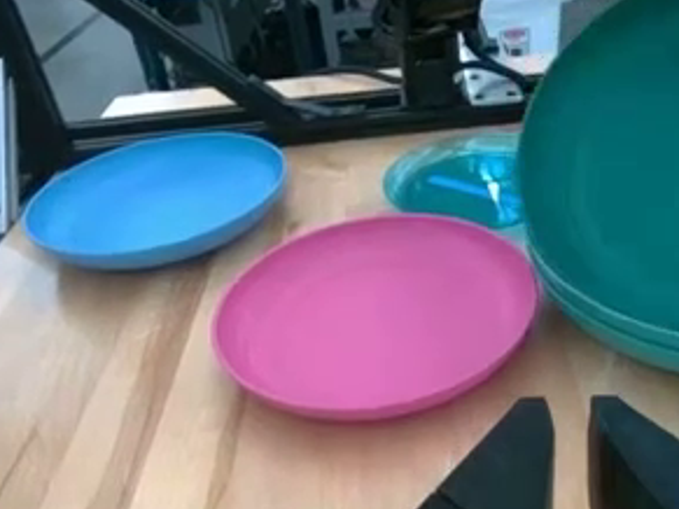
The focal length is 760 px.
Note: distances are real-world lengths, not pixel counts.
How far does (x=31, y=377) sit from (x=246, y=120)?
339mm

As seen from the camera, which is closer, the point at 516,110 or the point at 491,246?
the point at 491,246

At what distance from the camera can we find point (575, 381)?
404mm

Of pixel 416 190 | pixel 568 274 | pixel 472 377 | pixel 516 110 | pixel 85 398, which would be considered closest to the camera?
pixel 472 377

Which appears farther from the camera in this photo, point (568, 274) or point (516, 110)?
point (516, 110)

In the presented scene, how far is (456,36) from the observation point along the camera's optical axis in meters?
0.685

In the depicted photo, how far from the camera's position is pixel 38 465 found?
1.409 feet

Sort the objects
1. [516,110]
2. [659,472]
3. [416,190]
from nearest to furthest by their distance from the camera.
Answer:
[659,472]
[416,190]
[516,110]

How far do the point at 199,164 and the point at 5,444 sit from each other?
298 mm

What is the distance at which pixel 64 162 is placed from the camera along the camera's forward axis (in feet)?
2.463

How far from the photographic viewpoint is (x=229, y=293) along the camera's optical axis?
0.484 m

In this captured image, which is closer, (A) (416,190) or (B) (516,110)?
(A) (416,190)

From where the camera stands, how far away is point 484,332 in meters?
0.435

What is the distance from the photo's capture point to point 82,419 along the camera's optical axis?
1.490 feet

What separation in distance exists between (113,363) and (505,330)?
240mm

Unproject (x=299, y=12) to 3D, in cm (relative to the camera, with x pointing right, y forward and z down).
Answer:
(-12.5, 286.3, -86.6)

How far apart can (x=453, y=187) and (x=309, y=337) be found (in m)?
0.202

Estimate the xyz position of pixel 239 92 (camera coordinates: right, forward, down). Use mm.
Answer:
(-85, 721, -144)

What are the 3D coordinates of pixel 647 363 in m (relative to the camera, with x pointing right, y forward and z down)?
(0.174, 0.405, 0.061)

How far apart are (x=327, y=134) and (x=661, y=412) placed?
434 millimetres

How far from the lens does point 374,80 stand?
0.834 meters

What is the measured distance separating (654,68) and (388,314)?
0.727 feet

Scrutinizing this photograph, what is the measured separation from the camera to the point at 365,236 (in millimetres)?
525
